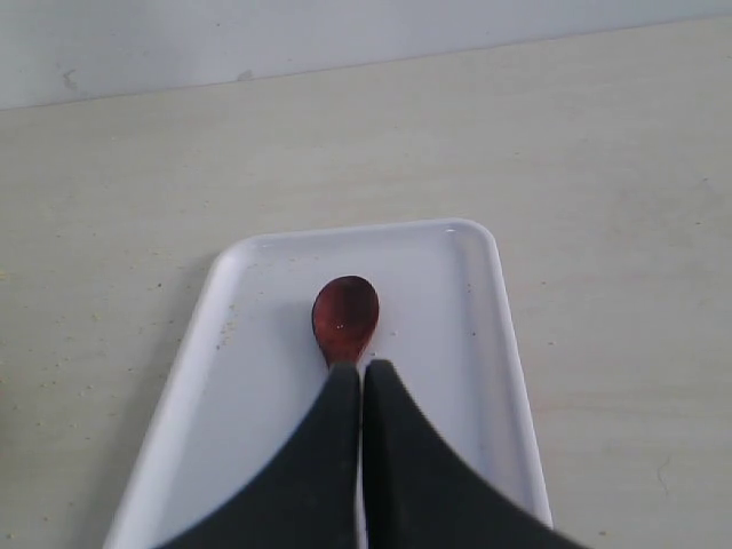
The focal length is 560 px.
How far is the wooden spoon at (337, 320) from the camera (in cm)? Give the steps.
Actual span ≈ 3.9 cm
Edges: (313, 323), (378, 317)
Span in the image = sqrt((378 - 313)^2 + (323 - 317)^2) = 65 px
Depth = focal length * actual span / span in the image = 560 * 3.9 / 65 = 33.6 cm
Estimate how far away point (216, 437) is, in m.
0.303
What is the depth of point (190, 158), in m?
0.544
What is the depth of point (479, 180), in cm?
44.4
